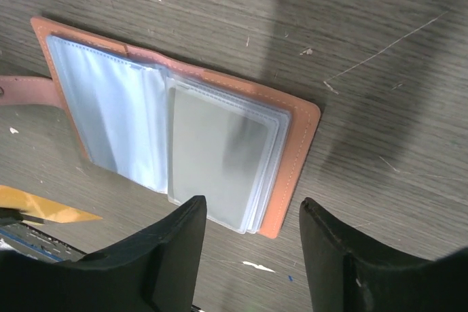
How much more forward travel do the fingers need to be level with the leather cover seen at (x=305, y=111) in millimetres?
21 mm
left or right for the leather cover seen at (x=305, y=111)
Right
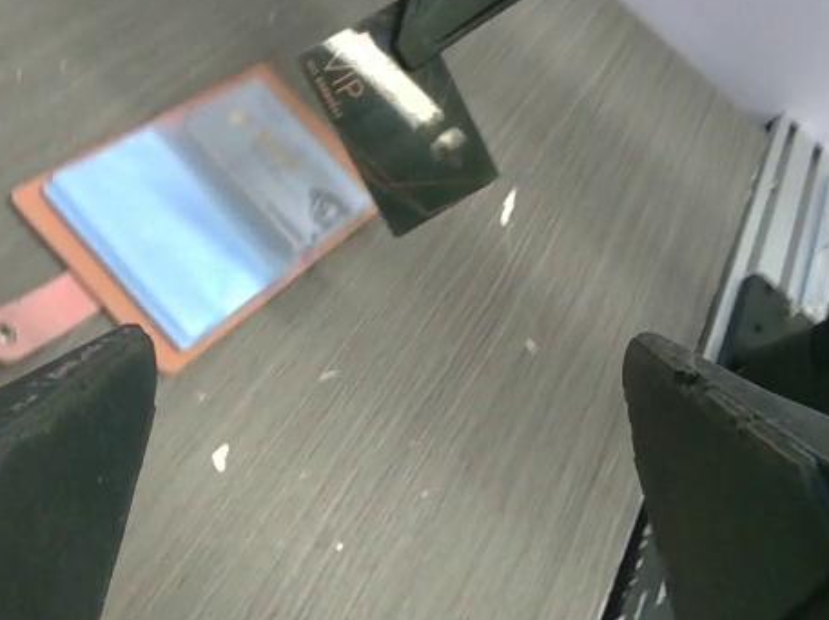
How much more forward travel do the fingers need to be level with the black card seen at (x=398, y=113) in millimetres?
163 mm
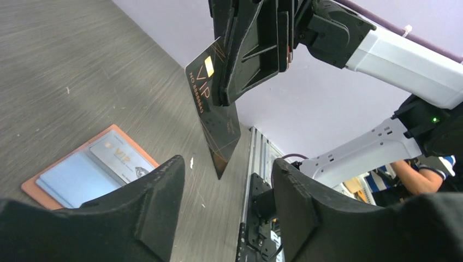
How much more forward travel do the fingers need to be level with the black card seen at (x=203, y=70) in millimetres?
34 mm
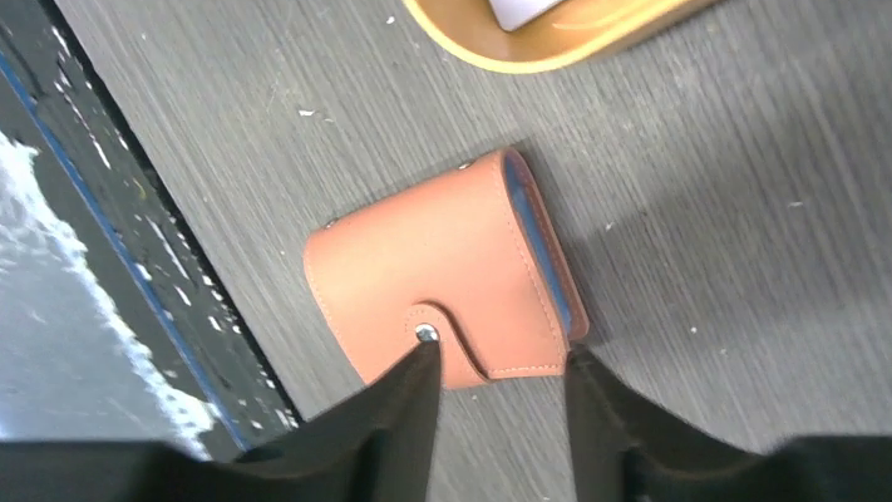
How much more forward travel do the fingers need to be level with the card holder seen at (x=437, y=266) in millimetres?
48 mm
